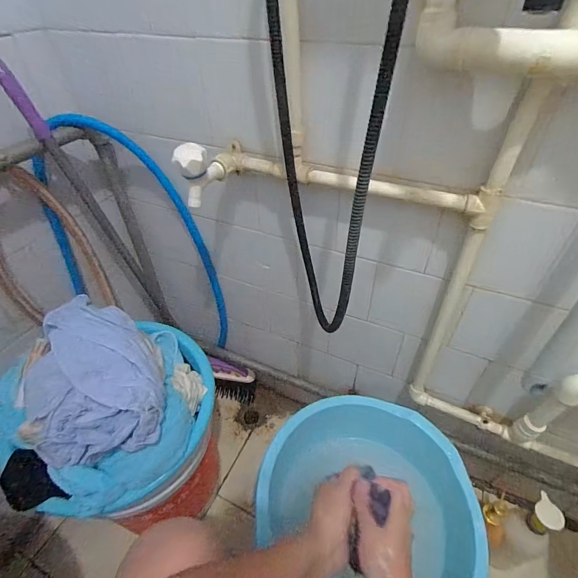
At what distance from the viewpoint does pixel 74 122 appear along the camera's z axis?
1.948 ft

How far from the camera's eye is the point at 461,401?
0.717 metres

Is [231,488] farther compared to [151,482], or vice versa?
[231,488]

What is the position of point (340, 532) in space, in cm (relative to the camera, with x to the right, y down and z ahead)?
(5.9, 28.0, 40.1)

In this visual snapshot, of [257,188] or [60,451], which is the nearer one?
[60,451]

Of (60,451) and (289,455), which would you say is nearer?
(60,451)

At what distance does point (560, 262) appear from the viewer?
0.462 m

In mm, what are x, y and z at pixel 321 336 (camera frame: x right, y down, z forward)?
(75, 108, 799)

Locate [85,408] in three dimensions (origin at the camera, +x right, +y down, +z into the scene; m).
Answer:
(-0.279, 0.165, 0.480)

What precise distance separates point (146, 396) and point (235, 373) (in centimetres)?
51.8

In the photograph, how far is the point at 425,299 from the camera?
0.602 metres

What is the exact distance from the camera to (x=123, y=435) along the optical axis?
0.482 m

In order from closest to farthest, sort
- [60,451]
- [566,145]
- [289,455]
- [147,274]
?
[566,145], [60,451], [289,455], [147,274]

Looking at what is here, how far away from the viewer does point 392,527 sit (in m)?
0.389

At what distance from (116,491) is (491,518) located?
662 millimetres

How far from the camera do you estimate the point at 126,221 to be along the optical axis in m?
0.778

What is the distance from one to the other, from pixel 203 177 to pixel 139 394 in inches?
12.72

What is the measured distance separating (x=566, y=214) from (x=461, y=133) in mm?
167

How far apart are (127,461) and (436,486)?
19.59 inches

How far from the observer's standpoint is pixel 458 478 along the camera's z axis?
1.894 feet

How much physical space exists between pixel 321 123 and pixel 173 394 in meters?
0.473

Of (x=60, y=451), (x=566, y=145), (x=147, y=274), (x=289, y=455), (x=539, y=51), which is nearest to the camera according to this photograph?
(x=539, y=51)

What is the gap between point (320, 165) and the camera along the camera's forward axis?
512 millimetres
